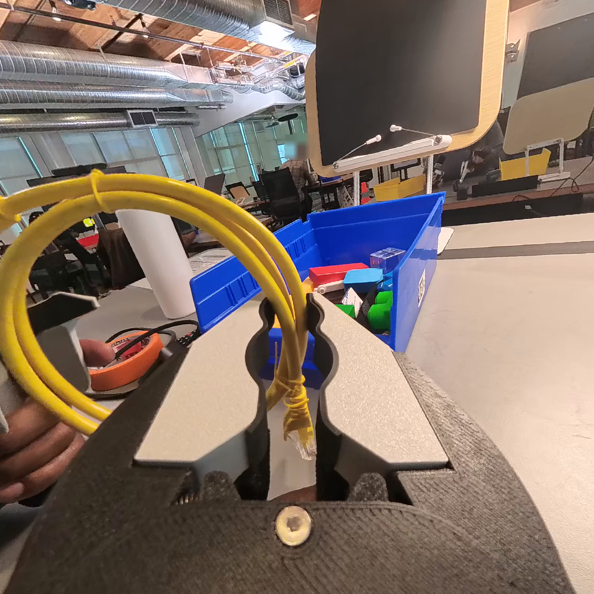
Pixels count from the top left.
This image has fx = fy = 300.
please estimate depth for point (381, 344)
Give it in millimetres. 98
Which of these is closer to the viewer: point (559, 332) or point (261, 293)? point (261, 293)
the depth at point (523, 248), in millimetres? 438
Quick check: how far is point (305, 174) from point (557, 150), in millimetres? 3063
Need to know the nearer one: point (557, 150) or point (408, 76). point (408, 76)
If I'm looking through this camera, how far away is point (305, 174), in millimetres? 4187
